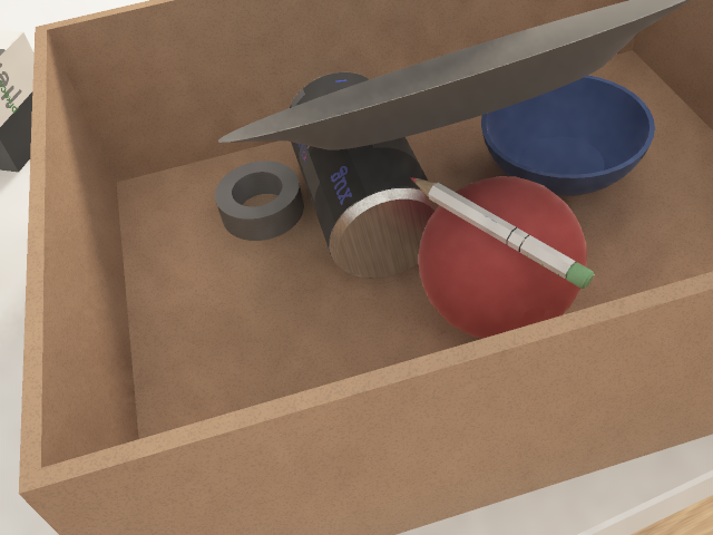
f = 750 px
From the lens, point x=294, y=123 is about 394 mm away.
From the bowl at x=572, y=136 to the can at x=364, y=195 it is 180 mm.
The straight-line distance between point x=294, y=123 and the pencil at x=507, y=233 is 132 mm.
Looking at the pencil at x=507, y=233 and the can at x=364, y=195, the one further back is the can.
Of point x=118, y=515 and point x=72, y=40, the one sitting further away is point x=72, y=40.
Comparing how far point x=533, y=378 and point x=300, y=3 are from the camera, the nearer is point x=533, y=378.
